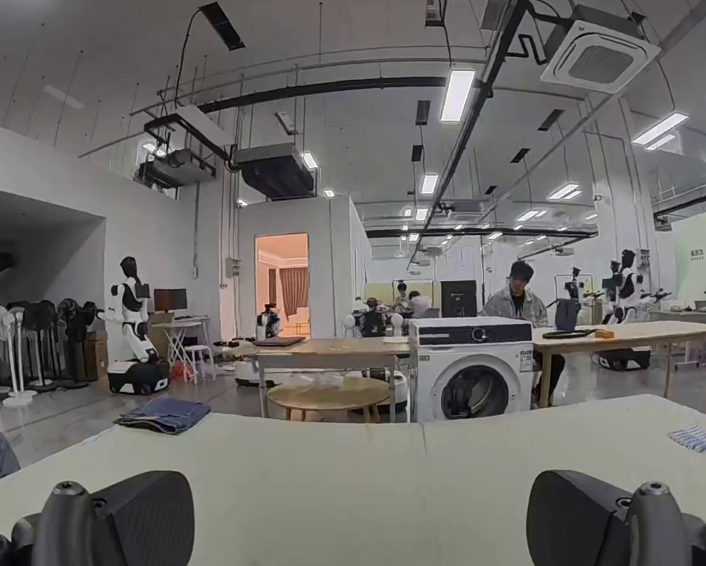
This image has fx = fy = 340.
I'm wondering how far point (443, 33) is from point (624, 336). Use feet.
18.0
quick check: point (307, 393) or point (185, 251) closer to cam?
point (307, 393)
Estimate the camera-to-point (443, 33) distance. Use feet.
15.2
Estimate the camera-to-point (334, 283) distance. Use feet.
22.0
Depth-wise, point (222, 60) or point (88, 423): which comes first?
point (88, 423)
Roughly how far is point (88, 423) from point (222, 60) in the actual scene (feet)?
19.7
